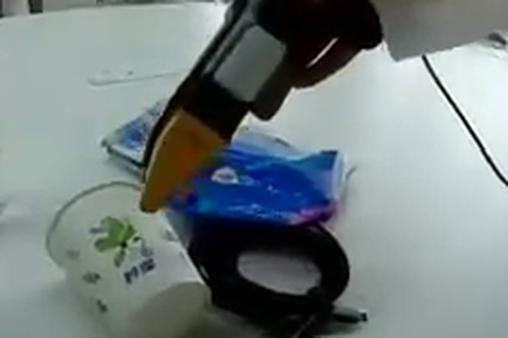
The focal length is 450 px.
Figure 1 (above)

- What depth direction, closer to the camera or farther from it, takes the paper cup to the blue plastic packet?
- farther
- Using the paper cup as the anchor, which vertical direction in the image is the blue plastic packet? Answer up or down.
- up
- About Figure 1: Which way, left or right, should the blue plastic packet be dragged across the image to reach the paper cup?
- left
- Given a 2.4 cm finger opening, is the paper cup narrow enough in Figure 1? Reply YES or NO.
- NO
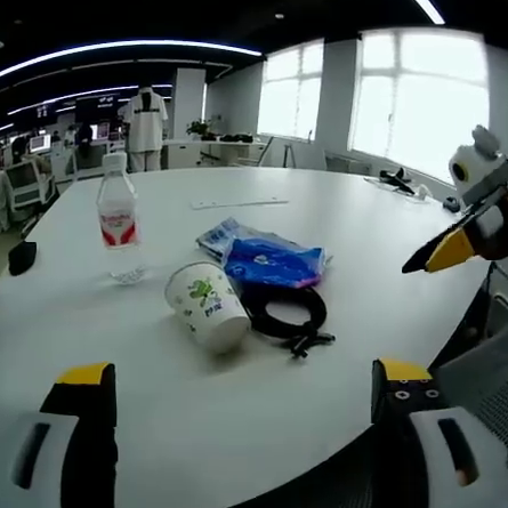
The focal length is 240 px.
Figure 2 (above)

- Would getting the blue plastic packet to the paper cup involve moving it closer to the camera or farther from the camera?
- closer
